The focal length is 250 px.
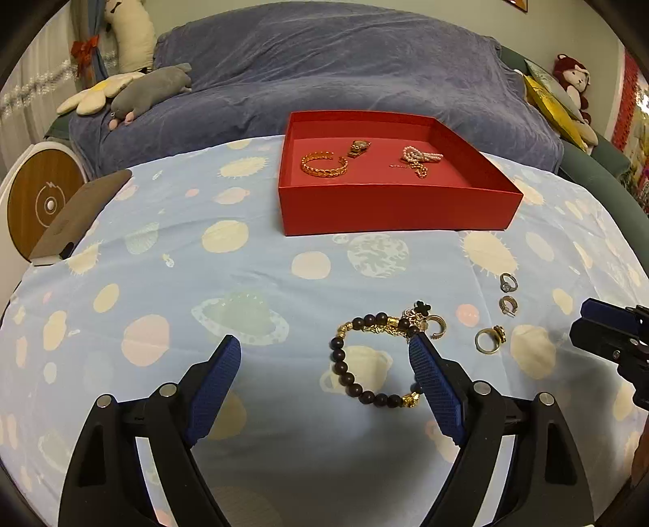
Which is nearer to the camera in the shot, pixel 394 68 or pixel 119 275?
pixel 119 275

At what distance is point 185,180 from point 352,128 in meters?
0.264

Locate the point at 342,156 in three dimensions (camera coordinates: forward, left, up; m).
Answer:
(0.320, -0.023, 0.160)

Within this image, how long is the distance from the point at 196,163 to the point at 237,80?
898 mm

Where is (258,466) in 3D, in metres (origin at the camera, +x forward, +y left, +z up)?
(0.103, 0.037, -0.106)

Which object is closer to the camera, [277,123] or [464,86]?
[277,123]

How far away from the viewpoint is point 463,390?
69mm

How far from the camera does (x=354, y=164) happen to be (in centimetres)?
30.6

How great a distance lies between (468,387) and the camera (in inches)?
2.76

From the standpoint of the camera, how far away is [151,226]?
0.227 m

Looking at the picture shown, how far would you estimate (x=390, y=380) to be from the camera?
13.8 centimetres

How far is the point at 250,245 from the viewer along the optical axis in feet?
0.681

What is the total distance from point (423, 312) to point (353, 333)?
54 millimetres

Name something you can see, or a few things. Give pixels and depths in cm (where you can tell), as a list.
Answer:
- blue blanket (325, 73): 82.5 cm
- gold bangle (323, 164)
- red tray (398, 207): 19.7 cm
- brown flat case (77, 215)
- watch (359, 148): 31.8 cm
- dark bead bracelet (345, 365)

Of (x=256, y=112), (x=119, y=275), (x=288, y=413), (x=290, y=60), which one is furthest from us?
(x=290, y=60)

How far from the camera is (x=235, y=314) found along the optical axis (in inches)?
6.51

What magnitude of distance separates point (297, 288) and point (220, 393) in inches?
4.10

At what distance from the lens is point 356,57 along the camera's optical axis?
2.662ft
